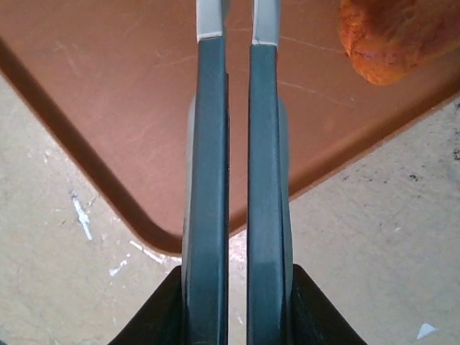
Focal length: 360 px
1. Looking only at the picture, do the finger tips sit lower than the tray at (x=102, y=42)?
yes
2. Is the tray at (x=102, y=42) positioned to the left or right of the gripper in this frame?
left
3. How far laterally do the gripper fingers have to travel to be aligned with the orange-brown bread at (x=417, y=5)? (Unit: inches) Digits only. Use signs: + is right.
2.9
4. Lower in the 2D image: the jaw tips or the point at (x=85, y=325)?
the point at (x=85, y=325)
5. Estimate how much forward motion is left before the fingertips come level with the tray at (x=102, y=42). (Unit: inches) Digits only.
5.8
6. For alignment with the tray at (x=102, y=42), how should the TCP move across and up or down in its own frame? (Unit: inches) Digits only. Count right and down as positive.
(-3.1, -1.4)
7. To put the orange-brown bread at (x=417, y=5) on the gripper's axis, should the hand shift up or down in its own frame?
up
